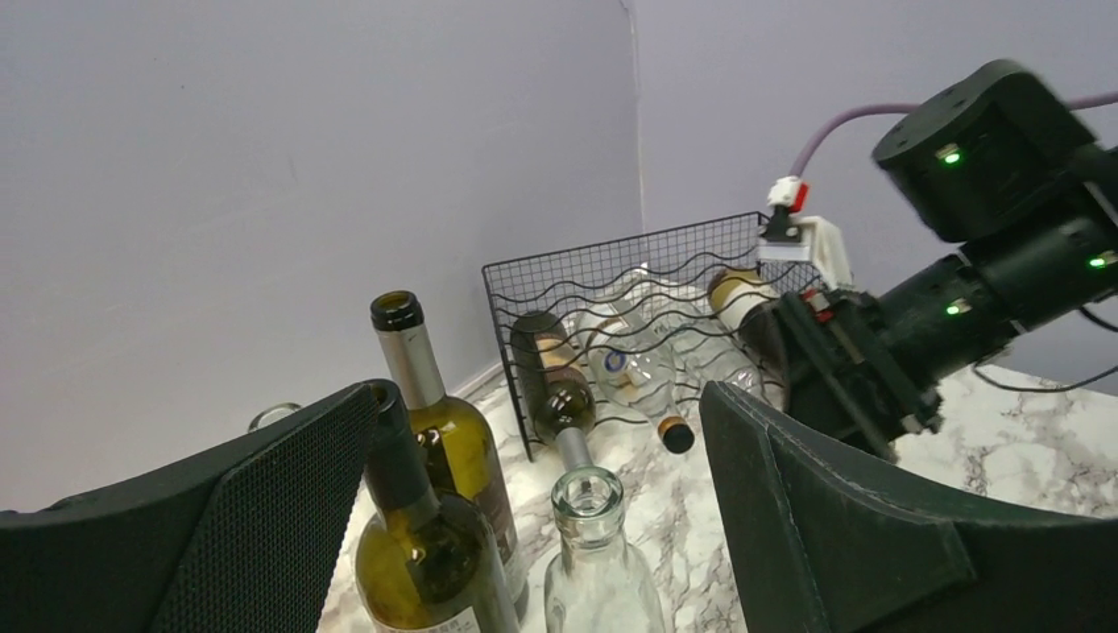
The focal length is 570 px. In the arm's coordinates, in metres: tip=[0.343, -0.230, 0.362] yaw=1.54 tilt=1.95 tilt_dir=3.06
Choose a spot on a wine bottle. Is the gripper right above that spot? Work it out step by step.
Wine bottle: at (557, 392)
Spot straight below the gripper: below the image
Gap right in the image ≈ -0.027 m
Gap up in the image ≈ 0.365 m
Image right, in the arm's axes = (cos(yaw), sin(yaw)) = (cos(1.54), sin(1.54)) = (0.031, 1.000)
Image up, in the arm's axes = (-sin(yaw), cos(yaw)) = (-1.000, 0.031)
Move = gap right · image right + gap up · image up = -0.027 · (0.031, 1.000) + 0.365 · (-1.000, 0.031) = (-0.366, -0.016) m
Goal = tip + move = (0.343, -0.230) + (-0.366, -0.016) = (-0.023, -0.246) m
Distance to move = √((-0.366)² + (-0.016)²) = 0.366 m
Lined up (within 0.02 m)? 0.366 ≥ 0.02, so no
